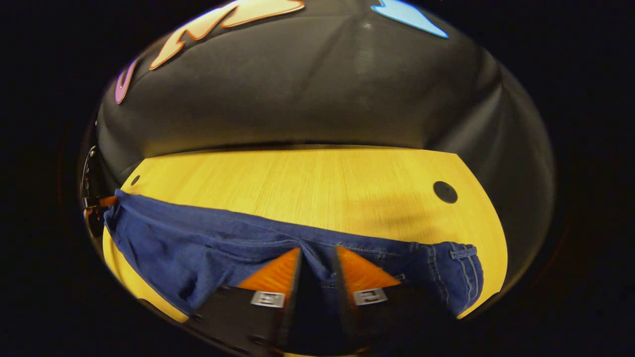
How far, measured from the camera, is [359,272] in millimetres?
94

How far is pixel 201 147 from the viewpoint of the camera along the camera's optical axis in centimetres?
29.9

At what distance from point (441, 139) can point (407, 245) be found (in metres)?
0.30

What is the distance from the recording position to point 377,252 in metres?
0.15

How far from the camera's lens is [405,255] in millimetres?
140

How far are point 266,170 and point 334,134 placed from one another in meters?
0.15

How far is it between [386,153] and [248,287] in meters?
0.34

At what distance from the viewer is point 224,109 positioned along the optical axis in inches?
9.06

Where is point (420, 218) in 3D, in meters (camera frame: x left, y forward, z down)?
(-0.151, 0.193, 0.060)

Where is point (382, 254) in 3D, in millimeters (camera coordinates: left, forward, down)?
(-72, 149, 90)

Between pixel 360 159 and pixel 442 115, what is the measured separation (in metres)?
0.22

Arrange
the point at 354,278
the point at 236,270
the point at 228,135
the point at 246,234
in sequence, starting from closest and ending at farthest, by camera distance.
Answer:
the point at 354,278 → the point at 236,270 → the point at 246,234 → the point at 228,135

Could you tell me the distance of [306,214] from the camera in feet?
0.71

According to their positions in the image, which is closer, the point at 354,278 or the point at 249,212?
the point at 354,278

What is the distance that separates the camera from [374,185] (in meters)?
0.25

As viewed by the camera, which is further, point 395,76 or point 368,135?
point 368,135

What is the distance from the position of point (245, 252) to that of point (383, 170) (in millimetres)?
264

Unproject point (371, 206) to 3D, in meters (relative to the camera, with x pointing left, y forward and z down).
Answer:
(-0.078, 0.220, 0.039)

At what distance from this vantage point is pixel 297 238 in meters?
0.17

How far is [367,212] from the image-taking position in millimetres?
212

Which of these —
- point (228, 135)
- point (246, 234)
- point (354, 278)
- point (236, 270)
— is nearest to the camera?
point (354, 278)

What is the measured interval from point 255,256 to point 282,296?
0.302ft
